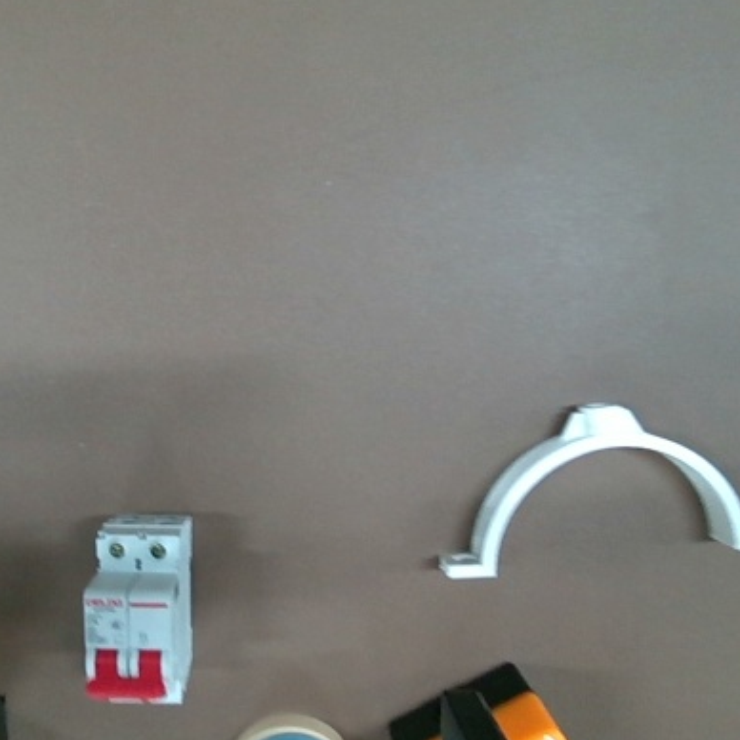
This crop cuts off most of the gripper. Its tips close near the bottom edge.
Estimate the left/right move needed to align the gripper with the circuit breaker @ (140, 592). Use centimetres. left: 4.2
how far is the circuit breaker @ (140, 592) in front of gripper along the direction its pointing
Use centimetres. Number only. 13.4
